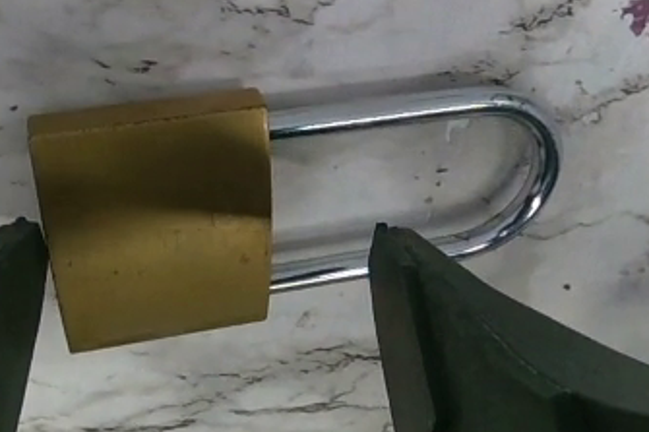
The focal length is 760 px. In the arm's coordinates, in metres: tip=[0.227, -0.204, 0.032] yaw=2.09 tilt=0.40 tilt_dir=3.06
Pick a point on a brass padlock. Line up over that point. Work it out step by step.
Brass padlock: at (154, 194)
Spot straight below the gripper: (202, 228)
Gap right in the picture: about -0.009 m
Gap up in the picture: about 0.010 m
Picture right, in the arm's axes = (cos(yaw), sin(yaw)) = (cos(2.09), sin(2.09)) = (-0.496, 0.868)
Picture up, in the arm's axes = (-sin(yaw), cos(yaw)) = (-0.868, -0.496)
Move = gap right * picture right + gap up * picture up = -0.009 * (-0.496, 0.868) + 0.010 * (-0.868, -0.496) = (-0.004, -0.013) m
Goal = tip + move = (0.227, -0.204) + (-0.004, -0.013) = (0.223, -0.217) m
Distance to move = sqrt((-0.004)^2 + (-0.013)^2) = 0.014 m
Lined up already (within 0.02 m)? 0.014 < 0.02, so yes
